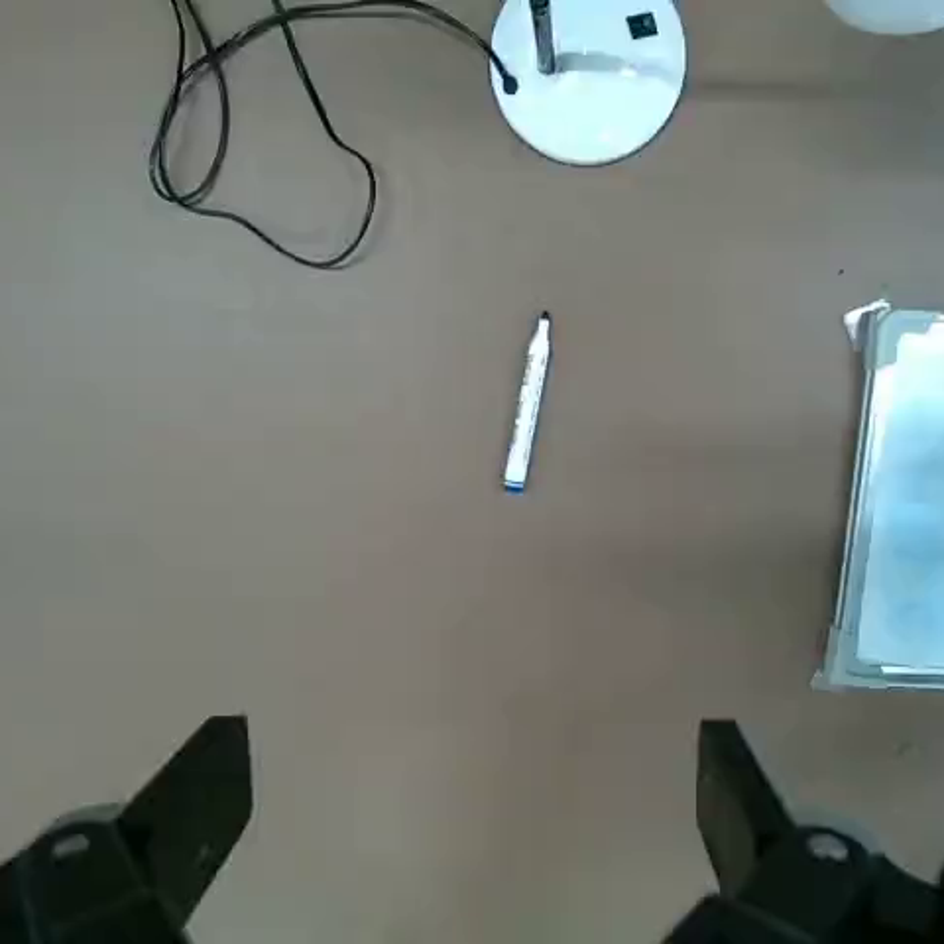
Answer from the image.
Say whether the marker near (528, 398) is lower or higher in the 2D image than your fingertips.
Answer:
higher
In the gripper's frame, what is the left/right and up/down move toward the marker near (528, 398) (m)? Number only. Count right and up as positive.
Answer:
[0.008, 0.060]
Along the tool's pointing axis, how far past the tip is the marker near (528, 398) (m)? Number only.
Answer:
0.428
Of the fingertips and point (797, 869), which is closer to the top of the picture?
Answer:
the fingertips
